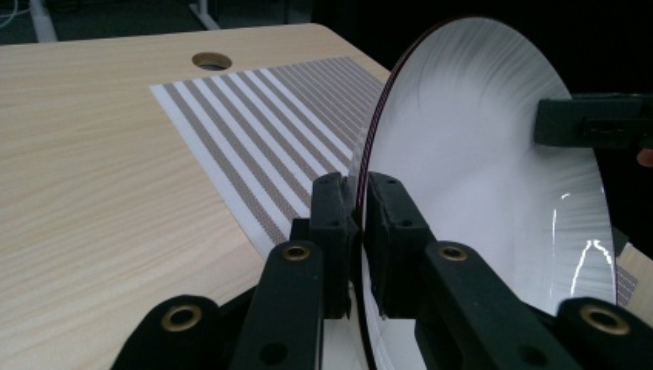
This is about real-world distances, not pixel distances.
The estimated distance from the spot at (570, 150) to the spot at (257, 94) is 321mm.
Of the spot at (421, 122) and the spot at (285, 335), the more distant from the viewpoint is the spot at (421, 122).
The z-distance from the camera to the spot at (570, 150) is 188mm.
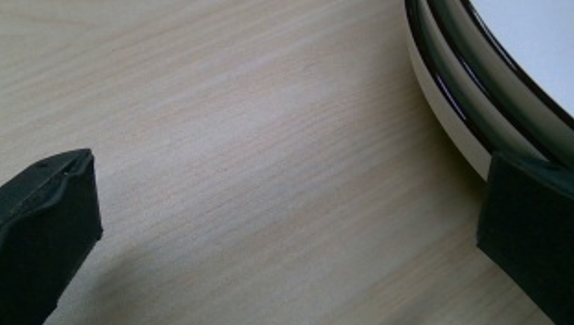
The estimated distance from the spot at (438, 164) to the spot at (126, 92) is 108mm.
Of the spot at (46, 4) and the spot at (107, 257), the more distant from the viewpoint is the spot at (46, 4).
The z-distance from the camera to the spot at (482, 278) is 119mm.
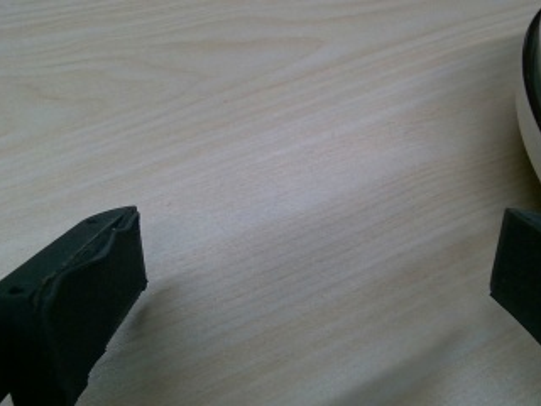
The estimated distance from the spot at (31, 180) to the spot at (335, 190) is 101mm.
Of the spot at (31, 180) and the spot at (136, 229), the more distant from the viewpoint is the spot at (31, 180).
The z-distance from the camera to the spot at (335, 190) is 125mm.
